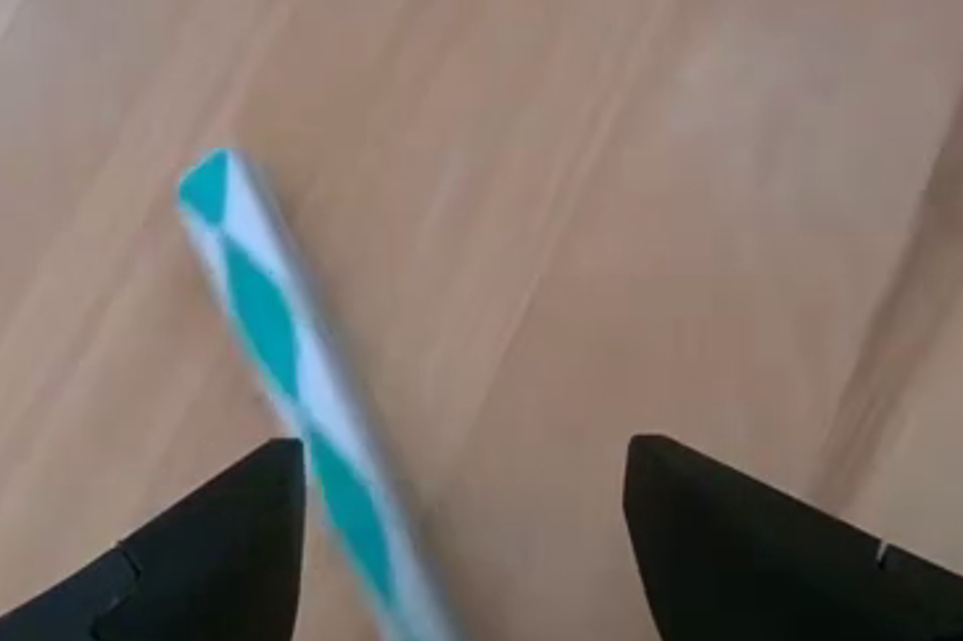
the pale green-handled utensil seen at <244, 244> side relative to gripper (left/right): Left.
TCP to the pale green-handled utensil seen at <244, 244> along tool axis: 50 mm.
